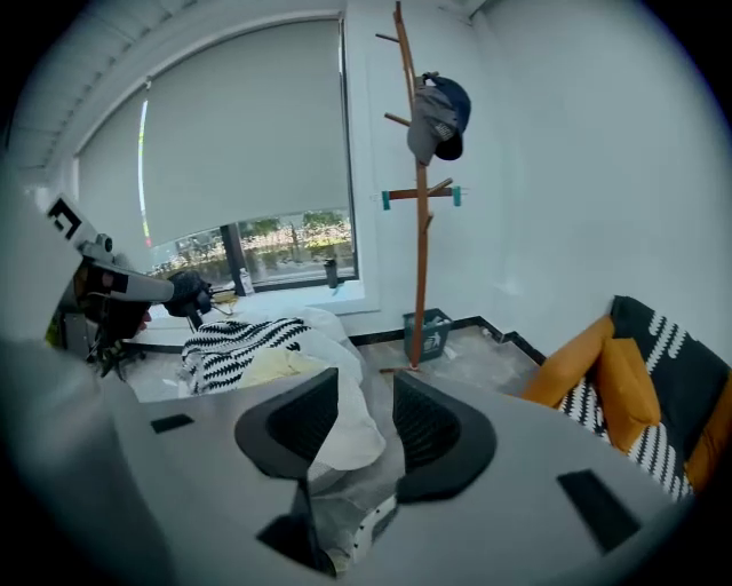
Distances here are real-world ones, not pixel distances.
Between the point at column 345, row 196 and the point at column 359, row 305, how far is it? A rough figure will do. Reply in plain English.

Around 69 cm.

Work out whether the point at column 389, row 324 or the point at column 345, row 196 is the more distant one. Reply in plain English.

Looks like the point at column 389, row 324.

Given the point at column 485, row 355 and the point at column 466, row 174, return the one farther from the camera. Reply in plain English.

The point at column 485, row 355 is deeper.

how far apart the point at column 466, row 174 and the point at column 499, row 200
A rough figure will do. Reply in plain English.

Looks like 31 cm.

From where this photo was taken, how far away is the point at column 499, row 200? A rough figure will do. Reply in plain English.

The camera is 91 cm from the point at column 499, row 200.

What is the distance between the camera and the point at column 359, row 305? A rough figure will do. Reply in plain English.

About 107 cm.

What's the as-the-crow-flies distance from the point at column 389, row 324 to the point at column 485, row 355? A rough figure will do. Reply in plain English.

Just about 71 cm.

